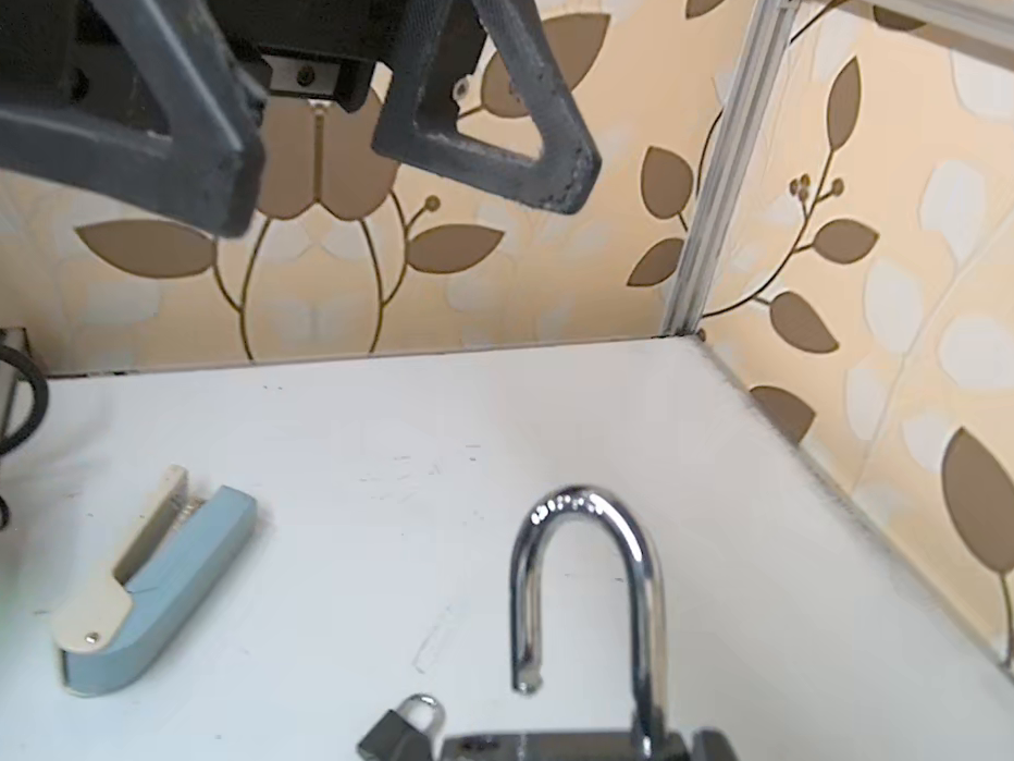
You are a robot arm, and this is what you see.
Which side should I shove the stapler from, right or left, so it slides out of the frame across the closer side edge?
Right
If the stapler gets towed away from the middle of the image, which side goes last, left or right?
Right
